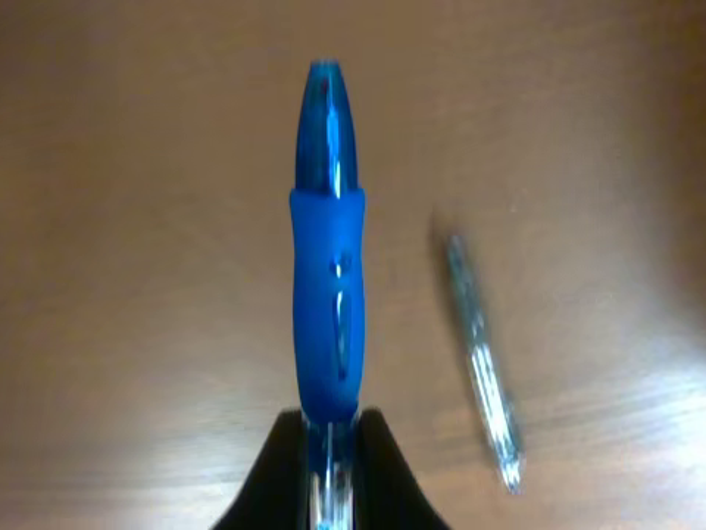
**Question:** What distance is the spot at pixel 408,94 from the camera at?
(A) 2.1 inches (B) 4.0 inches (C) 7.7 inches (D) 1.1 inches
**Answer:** (C)

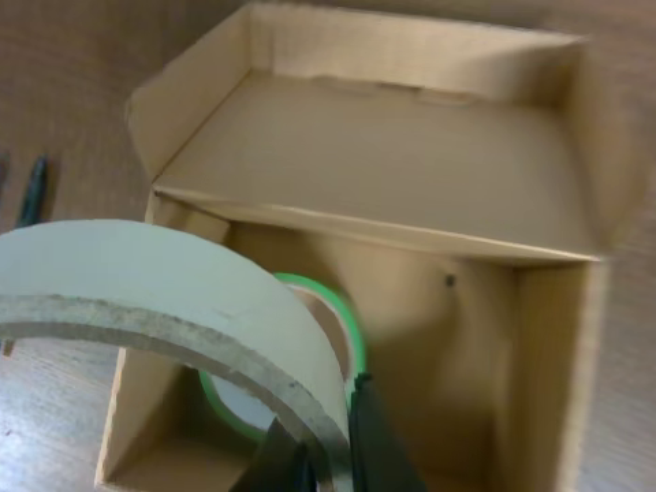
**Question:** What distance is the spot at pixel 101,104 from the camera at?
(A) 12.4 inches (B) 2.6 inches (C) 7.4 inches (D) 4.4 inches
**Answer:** (A)

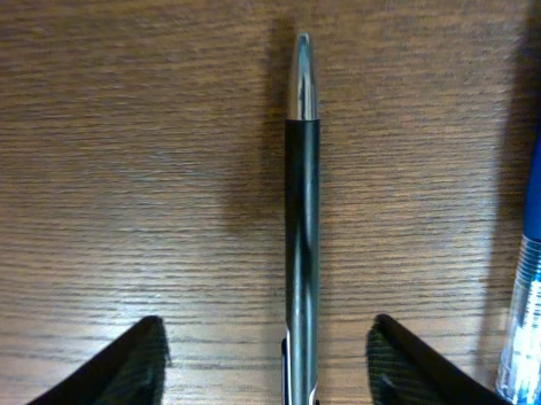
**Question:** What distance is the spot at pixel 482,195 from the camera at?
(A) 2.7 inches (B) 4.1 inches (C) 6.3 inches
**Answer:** (B)

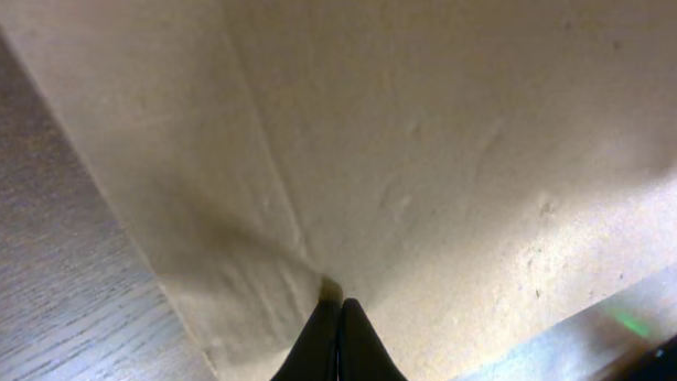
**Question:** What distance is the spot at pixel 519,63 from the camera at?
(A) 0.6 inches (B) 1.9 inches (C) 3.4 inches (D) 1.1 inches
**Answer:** (C)

